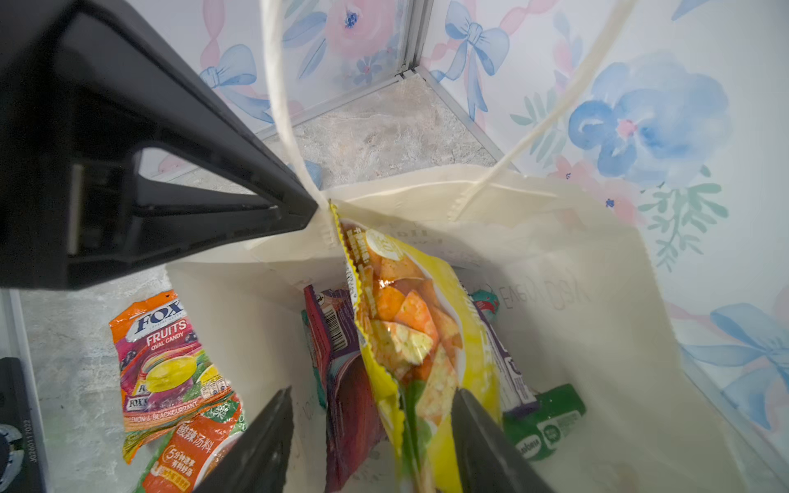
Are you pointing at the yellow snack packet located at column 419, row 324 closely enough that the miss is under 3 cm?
Yes.
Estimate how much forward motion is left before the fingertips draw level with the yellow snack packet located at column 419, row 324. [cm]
3.1 cm.
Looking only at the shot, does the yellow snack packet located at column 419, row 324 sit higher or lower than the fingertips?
Higher.
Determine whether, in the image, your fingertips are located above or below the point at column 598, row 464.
Above.
